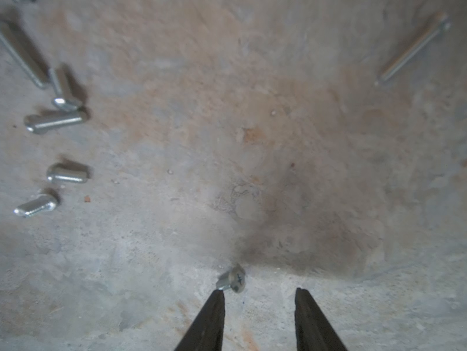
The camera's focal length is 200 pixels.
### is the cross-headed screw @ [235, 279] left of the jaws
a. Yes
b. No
a

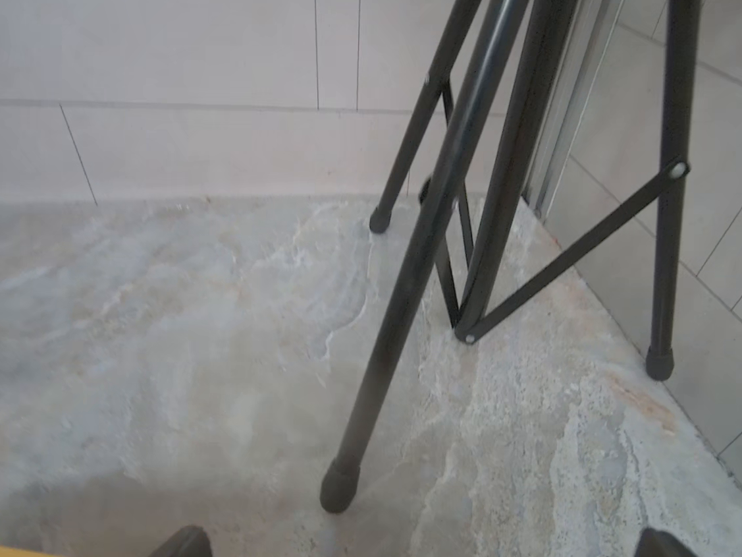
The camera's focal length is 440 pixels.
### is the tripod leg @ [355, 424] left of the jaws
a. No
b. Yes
b

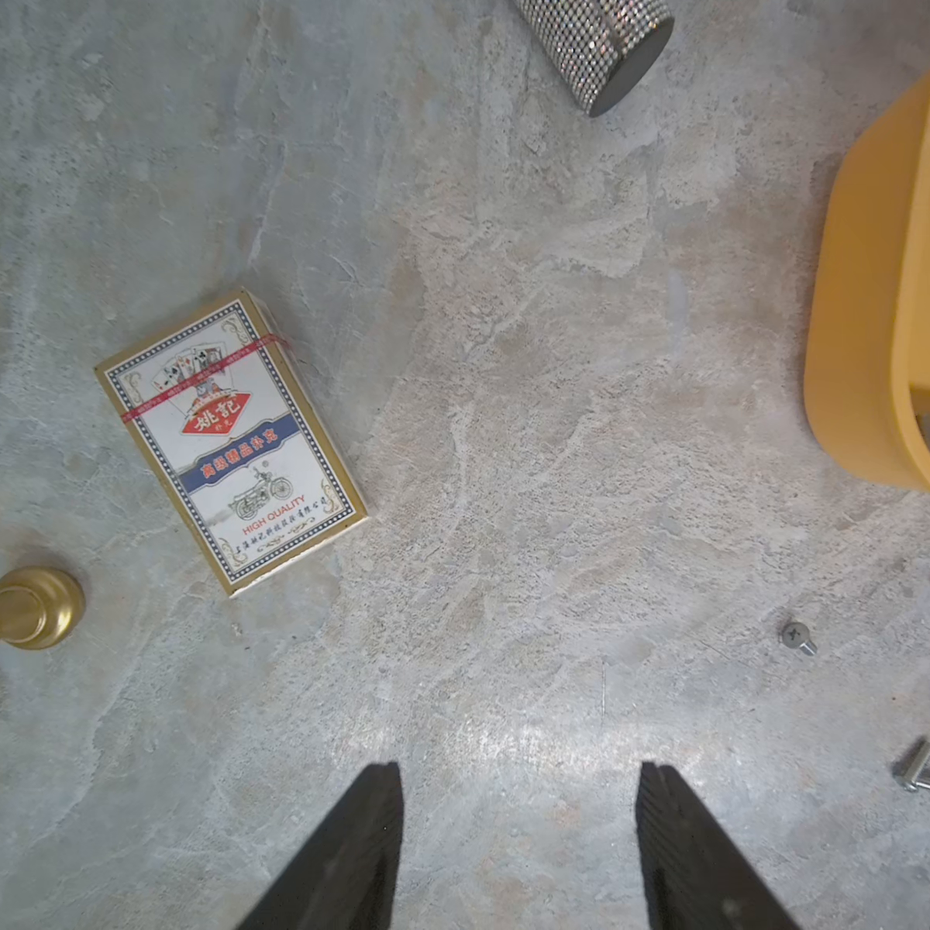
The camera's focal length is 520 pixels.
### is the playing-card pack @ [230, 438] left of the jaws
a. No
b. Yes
b

